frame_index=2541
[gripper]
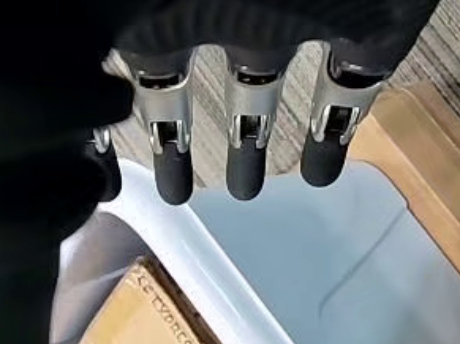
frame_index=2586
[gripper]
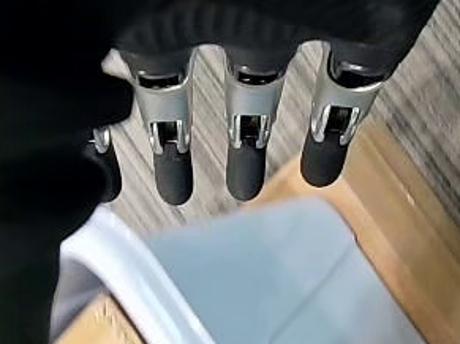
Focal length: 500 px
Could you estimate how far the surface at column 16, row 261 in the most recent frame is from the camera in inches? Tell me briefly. Somewhere near 2.2 in.
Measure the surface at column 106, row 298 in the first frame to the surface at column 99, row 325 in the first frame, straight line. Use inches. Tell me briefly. Roughly 0.9 in.
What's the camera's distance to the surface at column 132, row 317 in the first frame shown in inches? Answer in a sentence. It's roughly 13.5 in from the lens.
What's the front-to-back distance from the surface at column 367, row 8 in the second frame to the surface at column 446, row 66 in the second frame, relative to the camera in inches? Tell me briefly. Around 19.0 in, I think.
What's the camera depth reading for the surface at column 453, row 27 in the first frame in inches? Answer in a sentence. The surface at column 453, row 27 in the first frame sits about 21.7 in away.
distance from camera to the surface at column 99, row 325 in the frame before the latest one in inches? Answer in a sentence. Its depth is about 14.7 in.
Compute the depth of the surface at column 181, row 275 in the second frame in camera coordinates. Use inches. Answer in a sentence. Its depth is about 10.9 in.
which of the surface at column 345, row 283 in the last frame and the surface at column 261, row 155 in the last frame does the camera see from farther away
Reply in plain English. The surface at column 345, row 283 in the last frame, by depth.
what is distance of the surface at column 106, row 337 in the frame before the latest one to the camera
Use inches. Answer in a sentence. It's roughly 14.6 in from the lens.
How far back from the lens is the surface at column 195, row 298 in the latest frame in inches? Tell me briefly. 10.6 in or so.
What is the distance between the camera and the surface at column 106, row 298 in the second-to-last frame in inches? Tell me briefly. Depth: 14.7 in.
